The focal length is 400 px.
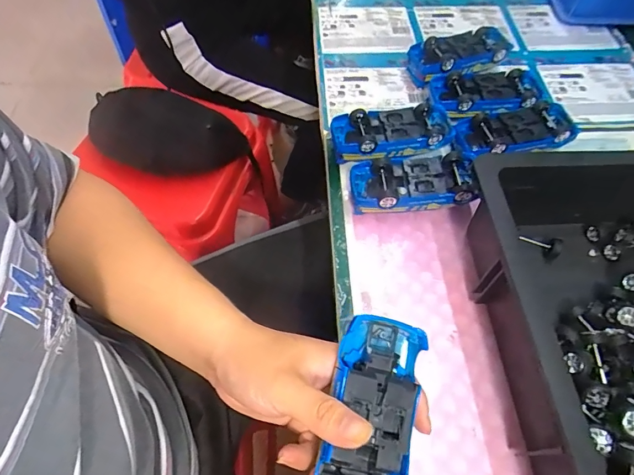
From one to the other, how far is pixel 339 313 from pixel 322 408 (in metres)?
0.15

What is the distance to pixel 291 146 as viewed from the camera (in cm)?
127.0

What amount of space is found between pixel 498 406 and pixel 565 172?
212 mm

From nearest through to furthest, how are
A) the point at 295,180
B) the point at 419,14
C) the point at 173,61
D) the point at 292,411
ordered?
the point at 292,411 → the point at 419,14 → the point at 173,61 → the point at 295,180

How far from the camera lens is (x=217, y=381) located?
285 millimetres

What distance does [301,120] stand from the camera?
35.95 inches

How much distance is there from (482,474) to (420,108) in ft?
1.17

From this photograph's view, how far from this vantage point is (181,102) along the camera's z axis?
68.5cm

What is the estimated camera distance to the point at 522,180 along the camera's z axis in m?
0.36

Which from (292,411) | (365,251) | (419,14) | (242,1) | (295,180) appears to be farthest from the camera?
(242,1)

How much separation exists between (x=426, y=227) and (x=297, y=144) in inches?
26.46

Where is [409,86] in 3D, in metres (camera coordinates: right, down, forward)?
(0.123, -0.201, 0.538)

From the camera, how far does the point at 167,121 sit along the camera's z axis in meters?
0.70

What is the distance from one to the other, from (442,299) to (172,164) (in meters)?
0.53

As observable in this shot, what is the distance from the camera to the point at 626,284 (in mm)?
375

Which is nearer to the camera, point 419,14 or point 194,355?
point 194,355

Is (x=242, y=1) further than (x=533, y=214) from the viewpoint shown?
Yes

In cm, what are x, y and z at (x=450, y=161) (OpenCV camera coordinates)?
(13.7, -7.8, 41.7)

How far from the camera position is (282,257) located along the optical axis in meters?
0.54

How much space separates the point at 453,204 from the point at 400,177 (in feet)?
0.20

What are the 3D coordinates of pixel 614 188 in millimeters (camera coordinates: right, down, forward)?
(287, -47, 390)

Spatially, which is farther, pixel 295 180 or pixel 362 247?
pixel 295 180

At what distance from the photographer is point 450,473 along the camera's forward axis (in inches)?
12.15
